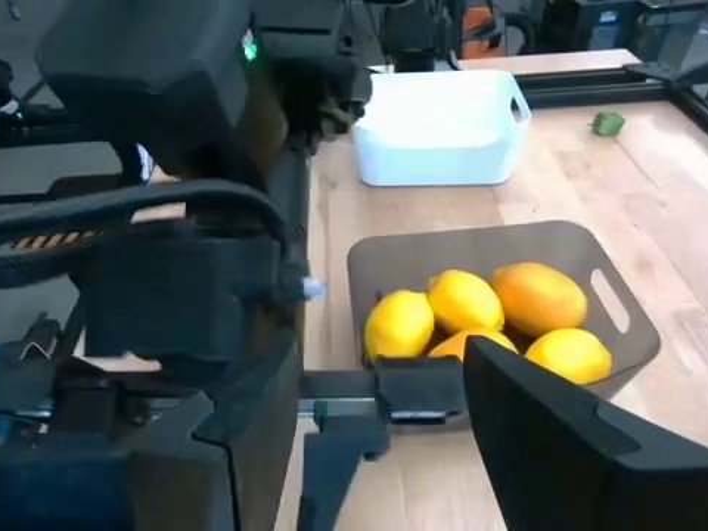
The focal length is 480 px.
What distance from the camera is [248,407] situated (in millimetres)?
67

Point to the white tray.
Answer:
(440, 133)

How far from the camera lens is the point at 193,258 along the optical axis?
133 mm

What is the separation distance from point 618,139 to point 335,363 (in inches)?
19.24

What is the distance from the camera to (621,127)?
64.1 centimetres

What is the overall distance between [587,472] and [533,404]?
1.4cm

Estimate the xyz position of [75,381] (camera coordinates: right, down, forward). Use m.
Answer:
(-0.105, 0.044, 0.175)

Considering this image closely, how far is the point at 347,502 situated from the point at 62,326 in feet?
1.029

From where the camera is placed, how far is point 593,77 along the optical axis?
28.01 inches

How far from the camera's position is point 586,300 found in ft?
1.230

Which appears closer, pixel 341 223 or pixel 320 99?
pixel 320 99

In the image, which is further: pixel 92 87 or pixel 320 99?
pixel 320 99

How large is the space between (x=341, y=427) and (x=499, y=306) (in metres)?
0.245

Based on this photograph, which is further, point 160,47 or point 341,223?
point 341,223

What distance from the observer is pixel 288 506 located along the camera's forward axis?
0.319 m

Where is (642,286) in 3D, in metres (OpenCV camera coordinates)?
(0.266, 0.020, 0.443)

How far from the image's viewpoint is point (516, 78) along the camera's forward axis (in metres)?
0.716

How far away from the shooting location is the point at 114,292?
13.6cm
